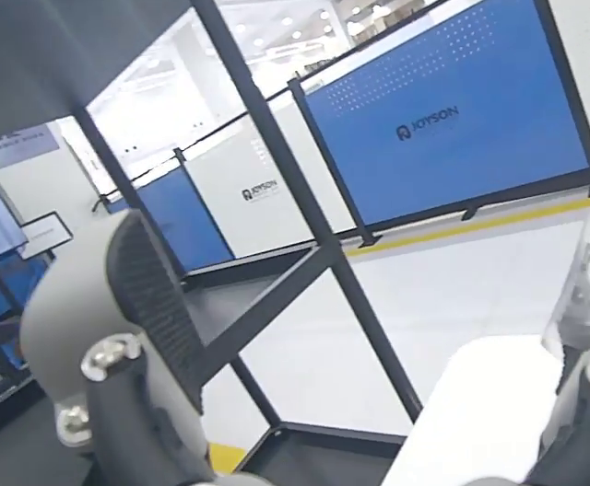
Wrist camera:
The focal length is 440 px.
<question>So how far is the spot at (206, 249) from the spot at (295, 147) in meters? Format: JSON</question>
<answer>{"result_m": 1.25}</answer>
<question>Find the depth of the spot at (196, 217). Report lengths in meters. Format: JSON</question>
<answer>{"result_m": 3.60}</answer>
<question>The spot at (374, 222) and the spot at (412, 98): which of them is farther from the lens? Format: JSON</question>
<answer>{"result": "spot at (374, 222)"}</answer>
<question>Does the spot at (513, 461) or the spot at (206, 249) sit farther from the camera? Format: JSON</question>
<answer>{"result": "spot at (206, 249)"}</answer>
